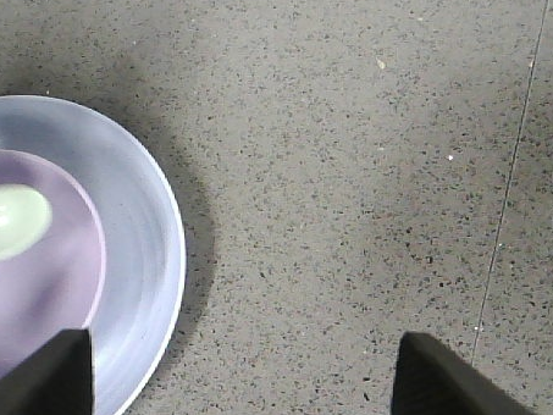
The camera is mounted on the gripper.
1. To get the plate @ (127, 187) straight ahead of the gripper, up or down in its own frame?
Down
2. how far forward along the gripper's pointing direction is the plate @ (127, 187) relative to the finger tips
~25.3 centimeters
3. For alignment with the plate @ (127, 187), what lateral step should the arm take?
Left: 7.1 centimeters
